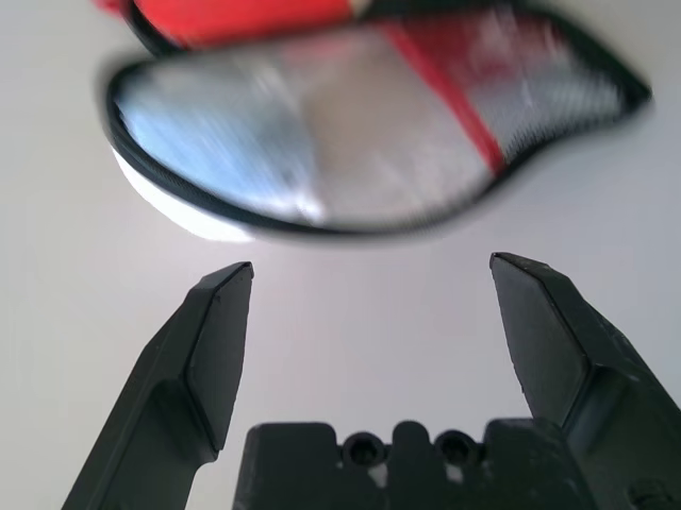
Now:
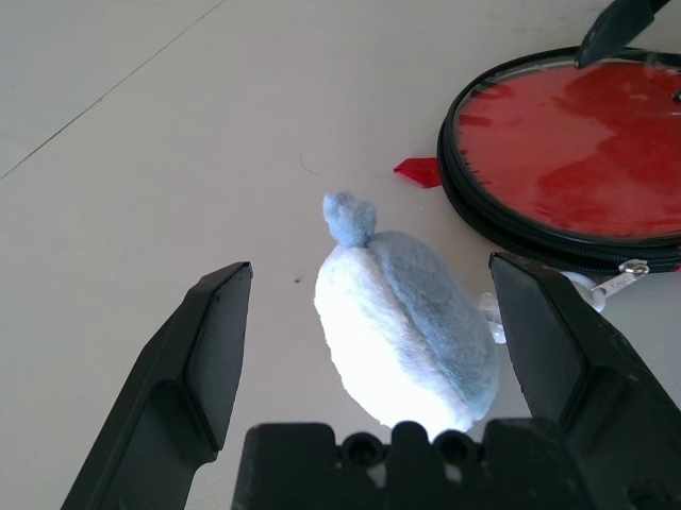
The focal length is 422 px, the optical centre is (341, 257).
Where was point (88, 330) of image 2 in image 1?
[4, 146]
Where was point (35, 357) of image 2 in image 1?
out of view
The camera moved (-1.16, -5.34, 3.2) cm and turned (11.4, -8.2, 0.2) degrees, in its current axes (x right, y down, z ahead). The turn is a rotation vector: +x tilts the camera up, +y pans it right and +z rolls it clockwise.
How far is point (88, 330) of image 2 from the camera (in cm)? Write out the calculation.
Match in image 1: (4, 146)
Lens distortion: small
Without the rotation = (4, 146) rotated by (-11.4, 8.2, -0.2) degrees = (101, 240)
Shift in y = 240 − 330 = -90 px
Pixels from centre = 240 − 257 = -17 px
Depth = (focal length × move down − pixels from centre × move ahead) ÷ shift = (422 × (-5.34) − (-17) × 3.2) ÷ (-90) = (-2253.48 − (-54.4)) ÷ (-90) = -2199.08 ÷ (-90) = 24.4 cm
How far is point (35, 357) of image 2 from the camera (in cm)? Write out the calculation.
Match in image 1: out of view, so can't triangulate
Depth ≈ 22.9 cm
